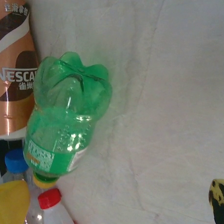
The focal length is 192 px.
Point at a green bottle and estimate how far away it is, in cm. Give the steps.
Location: (67, 122)
Edge pixels: (35, 103), (93, 130)
Size in pixels = sqrt((93 - 35)**2 + (130 - 103)**2) = 64 px
True size ~ 5.3 cm
Distance from the camera = focal length * true size / size in pixels = 192 * 5.3 / 64 = 15.9 cm
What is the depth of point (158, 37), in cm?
14.0
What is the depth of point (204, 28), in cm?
12.3
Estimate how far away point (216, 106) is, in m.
0.135
